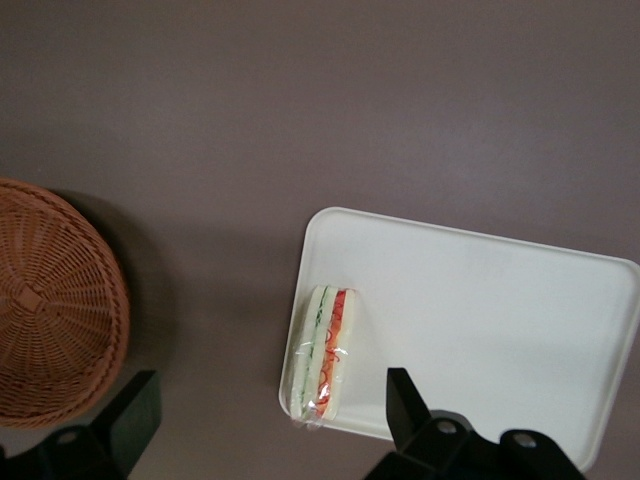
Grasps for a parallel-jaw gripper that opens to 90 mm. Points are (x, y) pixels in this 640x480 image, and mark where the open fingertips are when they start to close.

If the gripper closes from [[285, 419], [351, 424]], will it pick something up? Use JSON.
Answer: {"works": false, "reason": "slips"}

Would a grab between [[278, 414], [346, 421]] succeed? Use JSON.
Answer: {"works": false, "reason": "slips"}

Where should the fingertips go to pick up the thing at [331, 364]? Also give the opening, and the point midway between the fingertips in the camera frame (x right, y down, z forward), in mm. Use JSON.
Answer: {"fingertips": [[287, 347], [355, 360]], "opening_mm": 79, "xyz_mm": [-1, 125, 445]}

